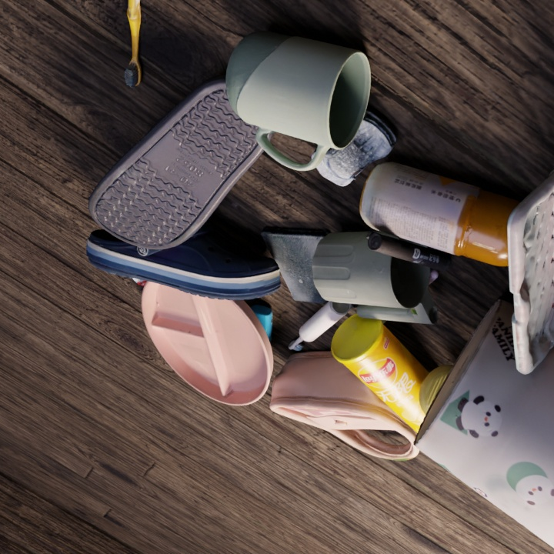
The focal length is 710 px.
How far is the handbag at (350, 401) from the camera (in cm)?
103.8
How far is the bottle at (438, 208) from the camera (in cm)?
66.8
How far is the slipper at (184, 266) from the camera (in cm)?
87.3
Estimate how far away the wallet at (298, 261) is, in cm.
86.4
